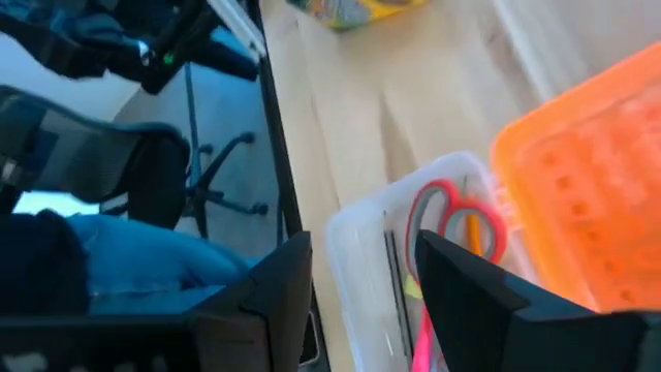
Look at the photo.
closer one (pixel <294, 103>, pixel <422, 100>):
pixel <422, 100>
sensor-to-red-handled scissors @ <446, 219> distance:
24.3 centimetres
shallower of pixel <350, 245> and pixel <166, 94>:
pixel <350, 245>
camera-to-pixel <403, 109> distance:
28.3 centimetres
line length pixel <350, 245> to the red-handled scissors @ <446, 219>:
9.2 centimetres
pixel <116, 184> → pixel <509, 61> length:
186.2 centimetres
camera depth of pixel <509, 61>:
23.4 centimetres
